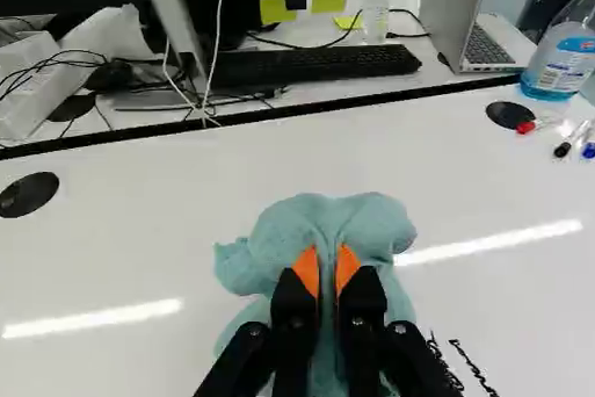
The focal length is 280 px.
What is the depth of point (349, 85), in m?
0.580
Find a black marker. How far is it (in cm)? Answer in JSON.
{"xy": [564, 149], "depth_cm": 45.3}
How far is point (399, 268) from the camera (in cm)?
34.2
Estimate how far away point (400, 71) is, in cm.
59.5
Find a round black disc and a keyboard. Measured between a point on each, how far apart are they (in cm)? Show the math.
Round black disc: at (510, 115), depth ≈ 52.1 cm
Keyboard: at (314, 64), depth ≈ 57.4 cm
Gap in the image plane ≈ 39.2 cm
Depth gap = 57.4 - 52.1 = 5.3 cm
Distance = sqrt(gap in the image plane^2 + depth gap^2) = sqrt(39.2^2 + 5.3^2) = 39.6 cm
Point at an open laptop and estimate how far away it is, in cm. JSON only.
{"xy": [462, 4], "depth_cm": 54.1}
